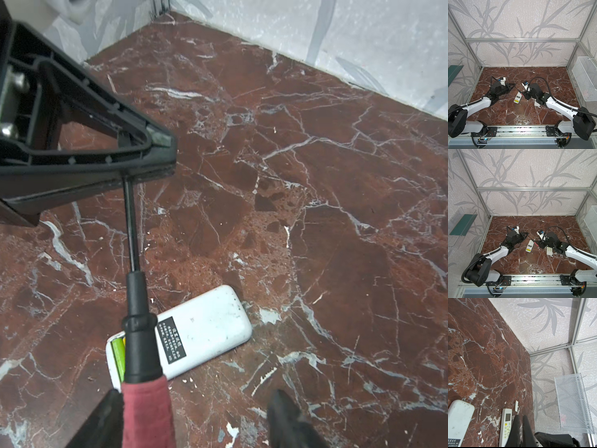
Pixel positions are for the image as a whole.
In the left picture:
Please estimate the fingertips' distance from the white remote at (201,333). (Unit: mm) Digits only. 160
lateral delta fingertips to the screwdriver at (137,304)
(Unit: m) left 0.022
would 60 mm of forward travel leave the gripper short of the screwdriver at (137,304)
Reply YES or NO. NO
